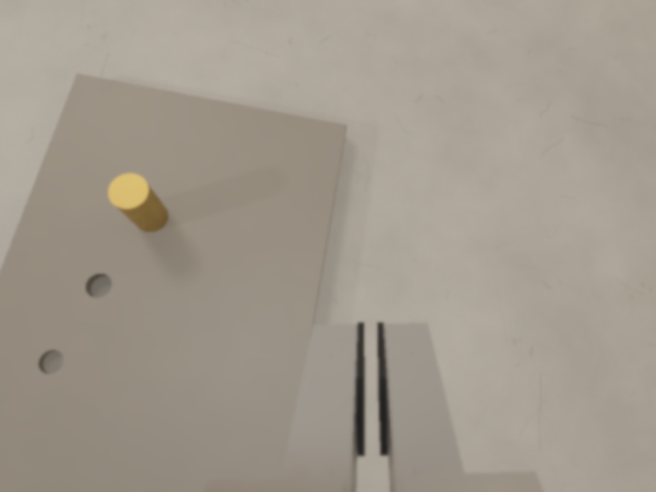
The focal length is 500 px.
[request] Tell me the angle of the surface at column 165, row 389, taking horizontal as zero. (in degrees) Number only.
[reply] 0
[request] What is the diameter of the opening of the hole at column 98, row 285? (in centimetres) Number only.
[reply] 1
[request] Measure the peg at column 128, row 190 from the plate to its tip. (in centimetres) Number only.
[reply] 3
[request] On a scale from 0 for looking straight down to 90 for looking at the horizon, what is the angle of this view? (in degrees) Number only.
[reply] 15
